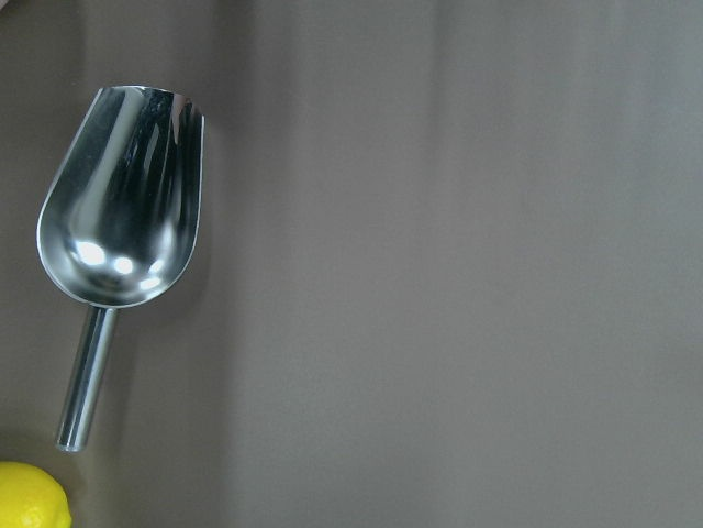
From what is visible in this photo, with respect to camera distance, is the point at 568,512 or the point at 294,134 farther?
the point at 568,512

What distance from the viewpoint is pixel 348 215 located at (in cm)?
36.0

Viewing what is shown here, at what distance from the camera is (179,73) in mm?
344

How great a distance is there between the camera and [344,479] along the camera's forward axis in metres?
0.385

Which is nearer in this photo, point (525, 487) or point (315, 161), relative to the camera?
point (315, 161)

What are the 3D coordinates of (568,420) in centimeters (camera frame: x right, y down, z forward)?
(16.3, 12.0, 38.4)

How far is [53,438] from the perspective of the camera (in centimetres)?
37.4

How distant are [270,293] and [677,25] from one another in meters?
0.340

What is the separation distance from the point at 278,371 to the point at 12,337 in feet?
0.629

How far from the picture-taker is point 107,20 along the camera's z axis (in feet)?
1.111

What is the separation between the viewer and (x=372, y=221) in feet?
1.183

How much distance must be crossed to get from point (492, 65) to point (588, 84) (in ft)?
0.225

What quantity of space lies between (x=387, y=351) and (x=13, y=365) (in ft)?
0.889

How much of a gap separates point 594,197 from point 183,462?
1.174ft

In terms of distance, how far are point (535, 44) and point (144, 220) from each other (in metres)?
0.288

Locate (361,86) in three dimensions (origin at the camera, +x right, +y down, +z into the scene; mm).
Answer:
(6, -121, 349)

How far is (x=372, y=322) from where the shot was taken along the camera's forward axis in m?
0.370

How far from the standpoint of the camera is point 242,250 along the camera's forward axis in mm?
361

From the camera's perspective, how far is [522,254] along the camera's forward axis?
367 millimetres

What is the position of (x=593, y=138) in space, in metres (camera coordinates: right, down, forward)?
(0.170, -0.088, 0.358)

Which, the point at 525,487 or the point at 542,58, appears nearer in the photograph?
the point at 542,58
